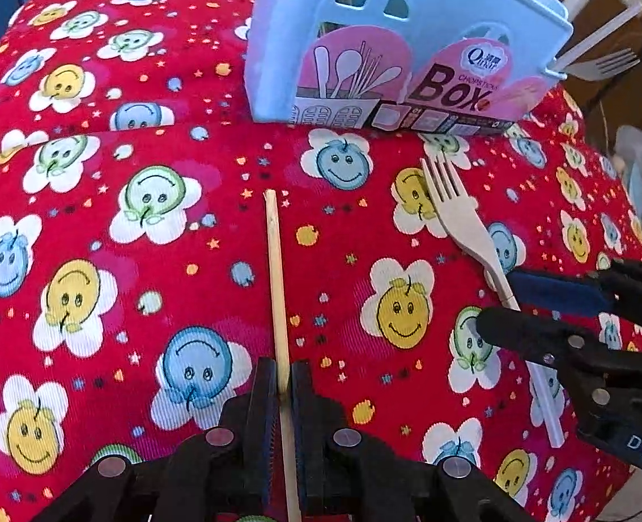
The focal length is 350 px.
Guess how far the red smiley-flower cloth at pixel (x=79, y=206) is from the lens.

I'd say 12.2cm.

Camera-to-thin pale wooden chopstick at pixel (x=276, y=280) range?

I'd estimate 13.0cm.

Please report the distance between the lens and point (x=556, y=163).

Roughly 22.6cm from the viewpoint.

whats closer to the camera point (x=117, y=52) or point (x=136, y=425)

Point (x=136, y=425) is nearer.

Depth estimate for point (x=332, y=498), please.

6.4cm from the camera.

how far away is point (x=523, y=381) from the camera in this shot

It's 14.6cm away.

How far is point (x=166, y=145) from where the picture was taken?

About 14.3cm from the camera.

